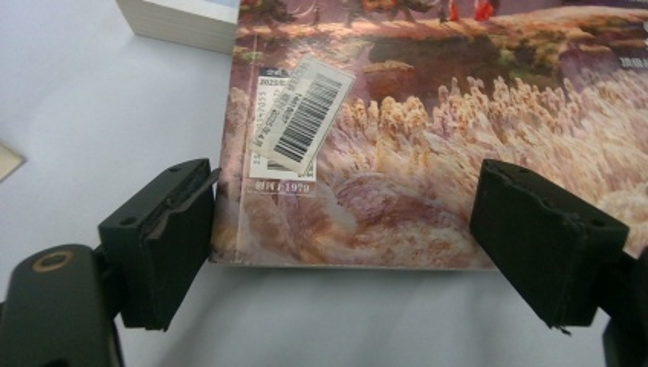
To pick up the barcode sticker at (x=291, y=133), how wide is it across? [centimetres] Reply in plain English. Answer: From the image, the width of the barcode sticker at (x=291, y=133) is estimated at 1.9 centimetres.
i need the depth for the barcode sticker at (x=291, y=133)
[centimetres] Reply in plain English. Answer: The barcode sticker at (x=291, y=133) is at a depth of 10.0 centimetres.
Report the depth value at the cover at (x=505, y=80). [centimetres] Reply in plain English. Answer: Seen from the camera, the cover at (x=505, y=80) lies at a depth of 11.0 centimetres.
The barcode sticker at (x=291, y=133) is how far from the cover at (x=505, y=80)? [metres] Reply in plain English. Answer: As the crow flies, the cover at (x=505, y=80) to the barcode sticker at (x=291, y=133) is 0.074 metres.
